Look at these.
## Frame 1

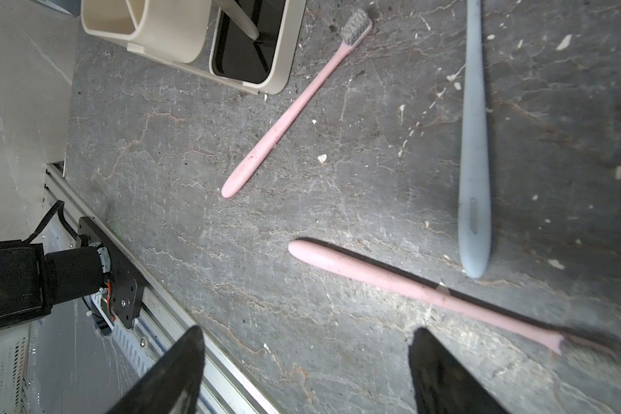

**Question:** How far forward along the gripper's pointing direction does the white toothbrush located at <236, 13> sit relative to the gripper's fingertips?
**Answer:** 6.5 inches

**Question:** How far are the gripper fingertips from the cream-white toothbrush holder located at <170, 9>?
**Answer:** 6.2 inches

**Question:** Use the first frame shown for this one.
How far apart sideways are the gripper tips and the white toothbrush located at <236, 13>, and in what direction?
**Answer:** 2.2 inches to the left

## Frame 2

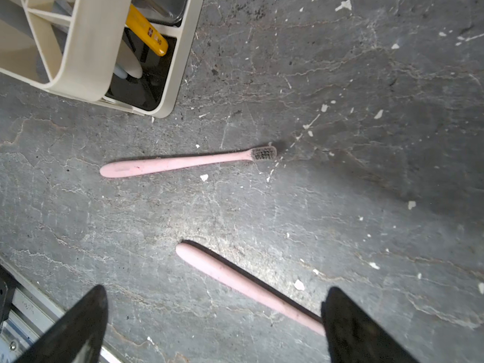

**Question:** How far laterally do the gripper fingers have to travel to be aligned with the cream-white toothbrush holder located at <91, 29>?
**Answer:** 2.9 inches to the left

